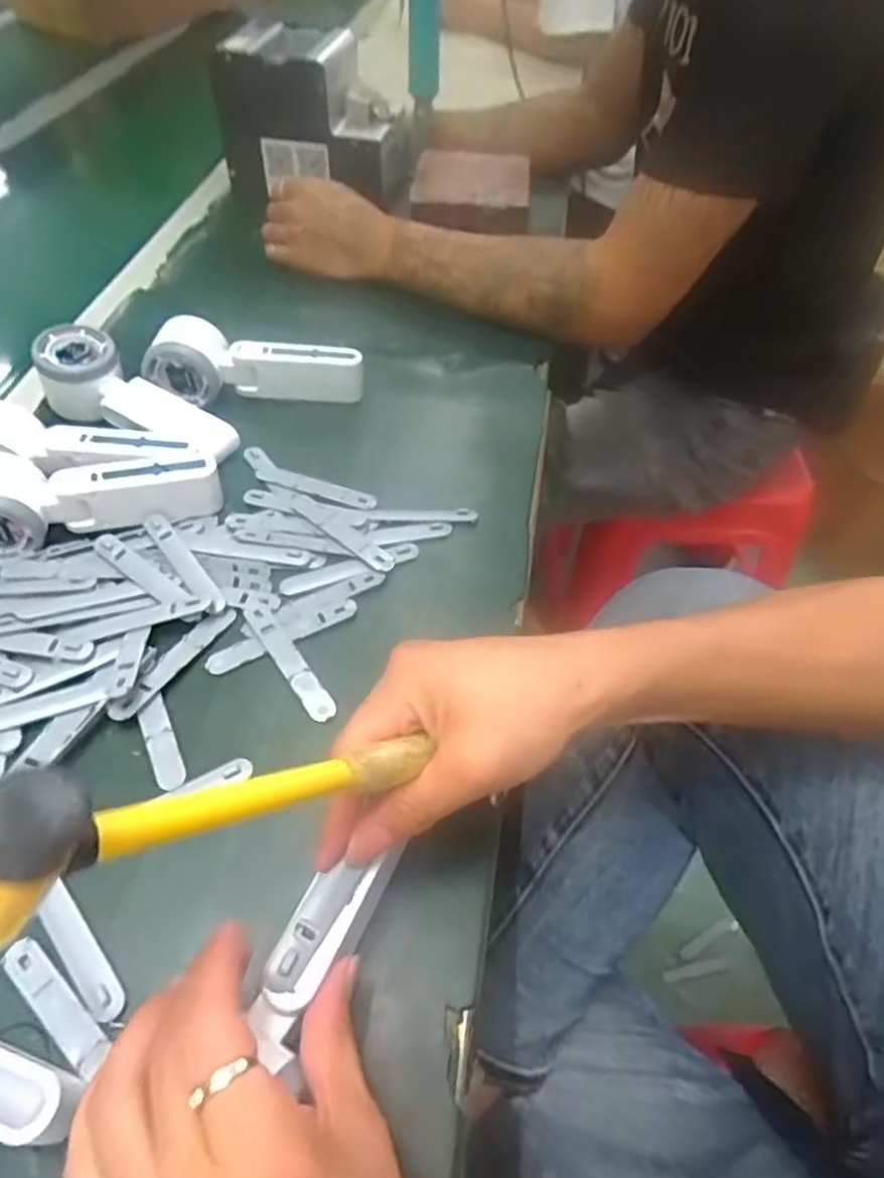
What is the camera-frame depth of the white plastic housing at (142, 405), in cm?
52.9
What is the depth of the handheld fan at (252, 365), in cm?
56.9
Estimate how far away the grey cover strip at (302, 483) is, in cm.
51.4
